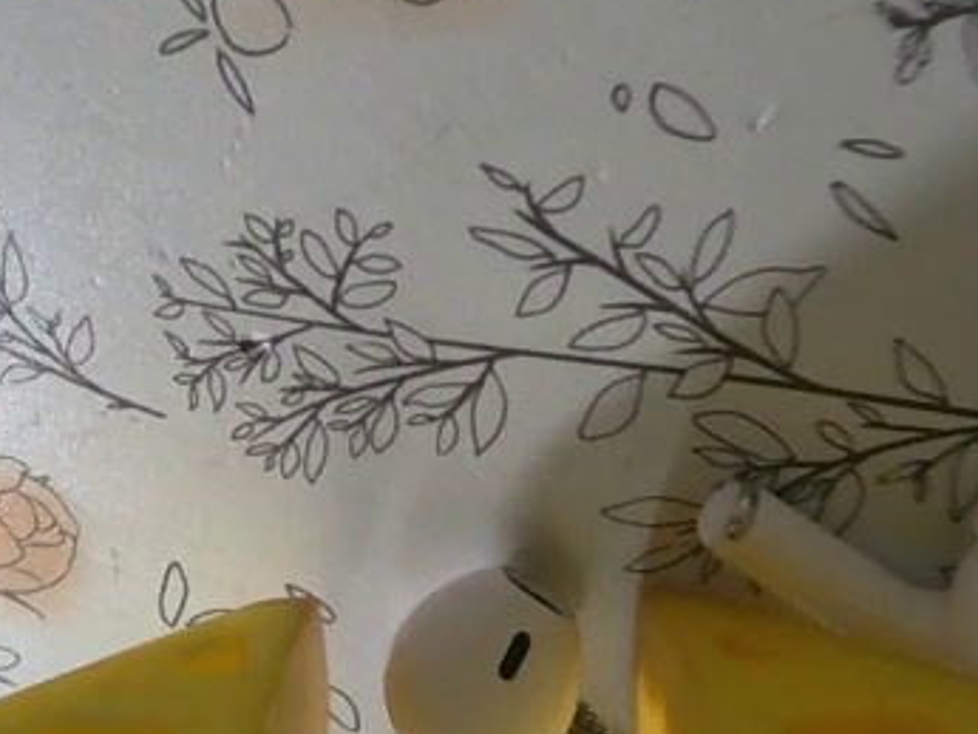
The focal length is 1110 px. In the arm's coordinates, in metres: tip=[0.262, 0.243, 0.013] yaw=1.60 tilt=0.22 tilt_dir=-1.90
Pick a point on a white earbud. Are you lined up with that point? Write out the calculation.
White earbud: pixel (483, 667)
Where the gripper would land: (484, 650)
Offset right in the picture ≈ 0.001 m
Offset up in the picture ≈ 0.004 m
Picture right, in the arm's axes = (cos(yaw), sin(yaw)) = (cos(1.60), sin(1.60)) = (-0.029, 1.000)
Picture up, in the arm's axes = (-sin(yaw), cos(yaw)) = (-1.000, -0.029)
Move = offset right × picture right + offset up × picture up = 0.001 × (-0.029, 1.000) + 0.004 × (-1.000, -0.029) = (-0.004, 0.001) m
Goal = tip + move = (0.262, 0.243) + (-0.004, 0.001) = (0.258, 0.244) m
Distance to move = √((-0.004)² + 0.001²) = 0.004 m
Lined up (within 0.02 m)? 0.004 < 0.02, so yes
